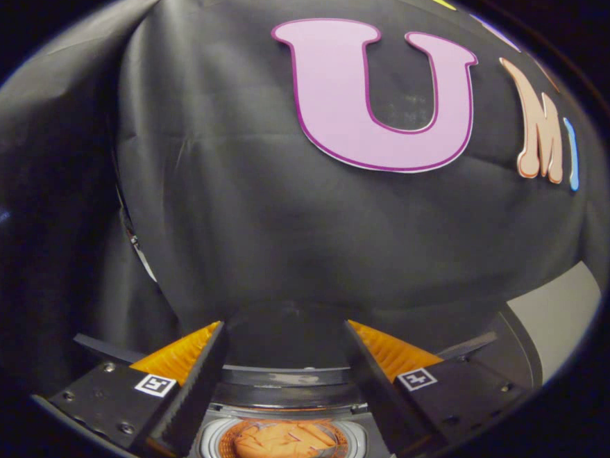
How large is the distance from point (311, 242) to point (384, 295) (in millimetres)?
183

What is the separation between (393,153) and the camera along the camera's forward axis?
0.947 feet

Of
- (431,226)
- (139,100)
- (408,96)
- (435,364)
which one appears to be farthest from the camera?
(431,226)

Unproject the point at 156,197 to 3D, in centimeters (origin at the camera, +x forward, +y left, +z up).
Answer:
(25.0, 19.3, 4.9)

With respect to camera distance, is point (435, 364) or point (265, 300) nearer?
point (435, 364)

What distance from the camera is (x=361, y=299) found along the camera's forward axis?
0.391m

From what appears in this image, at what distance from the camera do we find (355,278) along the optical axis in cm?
38.2

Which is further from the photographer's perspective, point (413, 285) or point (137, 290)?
point (413, 285)

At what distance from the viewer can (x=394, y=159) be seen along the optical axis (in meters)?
0.293

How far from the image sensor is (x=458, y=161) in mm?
279

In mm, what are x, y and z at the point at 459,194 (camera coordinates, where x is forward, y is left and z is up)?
(309, -255, 68)

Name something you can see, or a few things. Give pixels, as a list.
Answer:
- washing machine drum (212, 445)

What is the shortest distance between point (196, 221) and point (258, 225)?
9.4 cm

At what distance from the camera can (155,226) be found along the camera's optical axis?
264mm

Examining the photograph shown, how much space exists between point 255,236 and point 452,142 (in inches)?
13.62

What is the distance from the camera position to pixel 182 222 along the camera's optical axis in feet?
0.942

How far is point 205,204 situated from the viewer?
0.301m

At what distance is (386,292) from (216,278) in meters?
0.305
